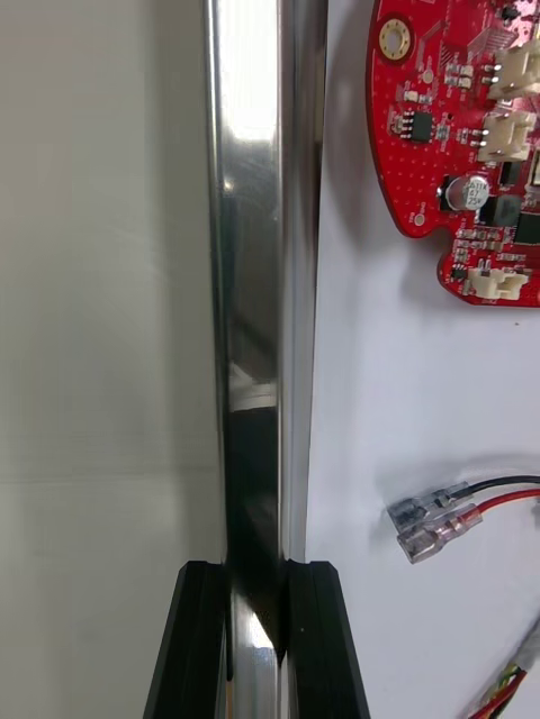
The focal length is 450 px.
how far is it the spot at (467,173) to the table seen at (101,337)
I need it in cm. Number only.
Answer:
9.6
i need the depth for the table seen at (101,337)
I need it in cm. Number only.
Answer:
11.1
Distance from camera to the spot at (518,112): does it exceed 6 centimeters? Write 1 for yes and 0 for no.
Answer:
1
Determine the distance from the spot at (433,197) to the spot at (460,66). I need it in cm. Number only.
Answer:
2.7
